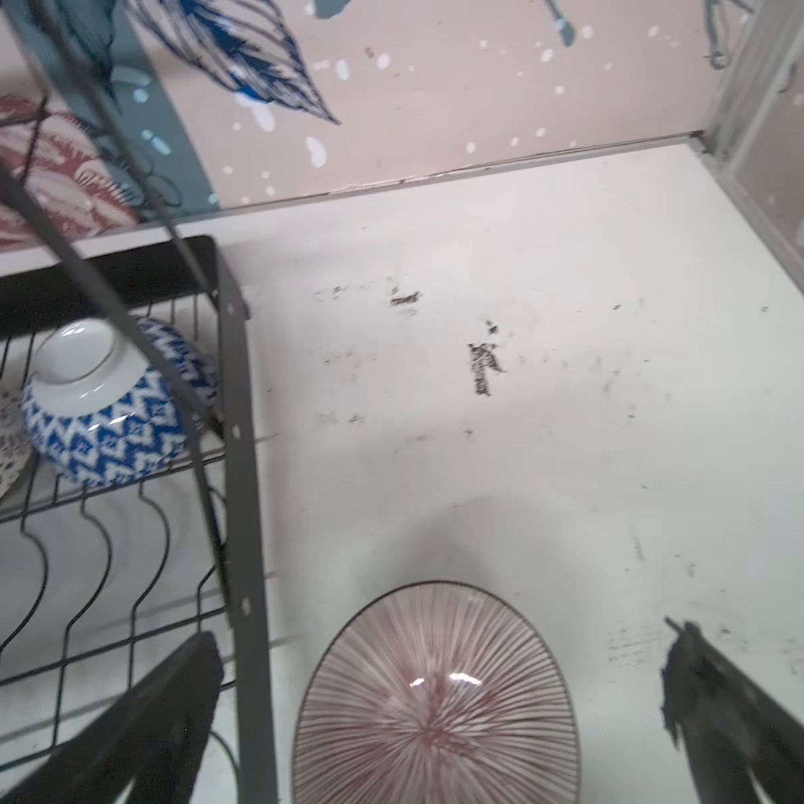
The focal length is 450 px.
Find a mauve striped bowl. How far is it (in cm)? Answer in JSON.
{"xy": [436, 710], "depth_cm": 22.3}
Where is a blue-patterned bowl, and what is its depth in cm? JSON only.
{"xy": [101, 417], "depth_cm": 26.4}
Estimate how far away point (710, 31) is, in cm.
44.6
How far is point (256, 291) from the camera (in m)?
0.402
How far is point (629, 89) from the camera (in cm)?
47.7
